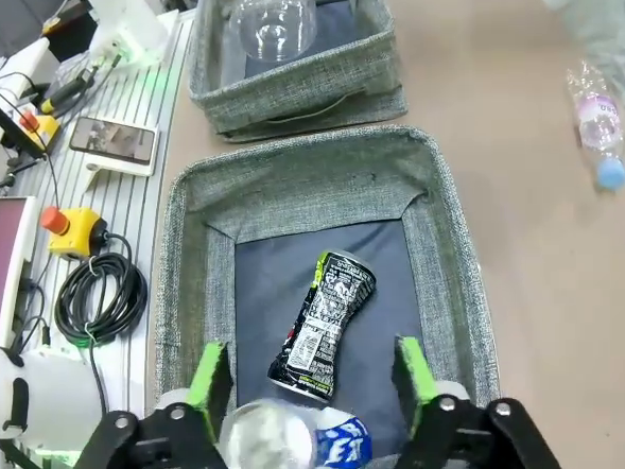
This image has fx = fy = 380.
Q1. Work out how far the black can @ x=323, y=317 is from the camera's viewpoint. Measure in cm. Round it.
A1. The black can @ x=323, y=317 sits about 29 cm away.

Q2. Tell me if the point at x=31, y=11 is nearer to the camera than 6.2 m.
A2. yes

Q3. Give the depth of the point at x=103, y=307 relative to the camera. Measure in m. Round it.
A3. It's 0.51 m away.

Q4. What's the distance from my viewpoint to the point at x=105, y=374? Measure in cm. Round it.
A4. The camera is 47 cm from the point at x=105, y=374.

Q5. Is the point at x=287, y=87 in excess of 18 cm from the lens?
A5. yes

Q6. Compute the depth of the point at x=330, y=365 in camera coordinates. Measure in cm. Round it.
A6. Depth: 28 cm.

